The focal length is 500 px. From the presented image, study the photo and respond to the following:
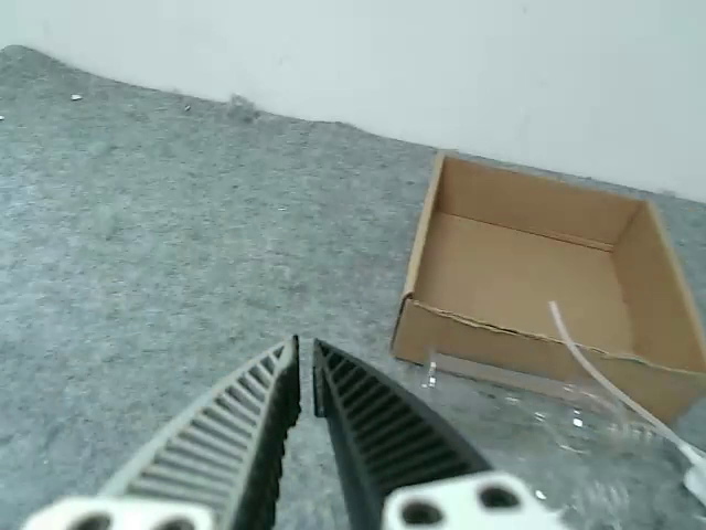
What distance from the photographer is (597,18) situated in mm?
442

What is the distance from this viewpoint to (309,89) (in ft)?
1.80

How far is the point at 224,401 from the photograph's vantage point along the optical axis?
103 mm

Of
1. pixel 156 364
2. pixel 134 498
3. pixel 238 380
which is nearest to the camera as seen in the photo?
pixel 134 498

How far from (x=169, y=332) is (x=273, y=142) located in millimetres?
254

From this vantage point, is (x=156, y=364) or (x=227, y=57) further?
(x=227, y=57)

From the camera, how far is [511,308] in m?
0.38

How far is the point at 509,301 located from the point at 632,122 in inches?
10.37

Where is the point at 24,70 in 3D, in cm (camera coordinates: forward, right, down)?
(56.6, -37.2, -22.7)

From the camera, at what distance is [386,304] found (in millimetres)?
351

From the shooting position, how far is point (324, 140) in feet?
1.69

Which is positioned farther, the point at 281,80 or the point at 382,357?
the point at 281,80

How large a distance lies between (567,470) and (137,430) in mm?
228

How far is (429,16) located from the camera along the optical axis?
47.1 cm

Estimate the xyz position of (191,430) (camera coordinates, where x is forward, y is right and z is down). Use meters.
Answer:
(0.094, -0.030, 0.030)

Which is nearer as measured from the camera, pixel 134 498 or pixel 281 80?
pixel 134 498

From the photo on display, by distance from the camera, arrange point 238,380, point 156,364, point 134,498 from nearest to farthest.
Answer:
point 134,498, point 238,380, point 156,364

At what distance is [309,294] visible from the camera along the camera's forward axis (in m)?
0.35

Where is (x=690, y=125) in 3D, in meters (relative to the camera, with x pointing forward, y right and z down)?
(0.488, 0.331, -0.141)

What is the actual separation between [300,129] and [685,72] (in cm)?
36.8

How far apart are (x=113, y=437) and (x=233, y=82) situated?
1.404 feet

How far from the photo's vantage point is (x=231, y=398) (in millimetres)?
105

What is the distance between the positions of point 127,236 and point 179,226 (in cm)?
3.8
